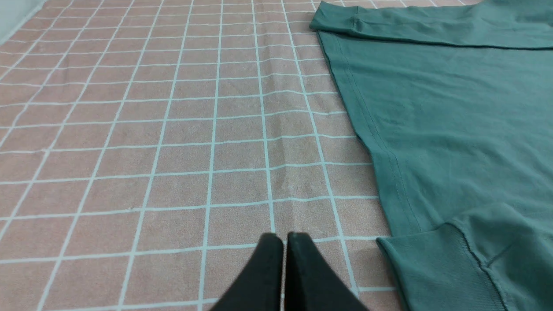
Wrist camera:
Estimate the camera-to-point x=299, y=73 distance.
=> about 46 cm
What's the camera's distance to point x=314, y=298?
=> about 8 cm
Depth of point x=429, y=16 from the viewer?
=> about 55 cm
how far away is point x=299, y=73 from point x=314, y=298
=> about 40 cm
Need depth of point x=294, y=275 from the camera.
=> about 10 cm
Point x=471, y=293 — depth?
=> about 24 cm
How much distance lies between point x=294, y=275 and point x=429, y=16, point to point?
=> about 55 cm
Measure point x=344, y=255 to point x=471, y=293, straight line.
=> about 8 cm
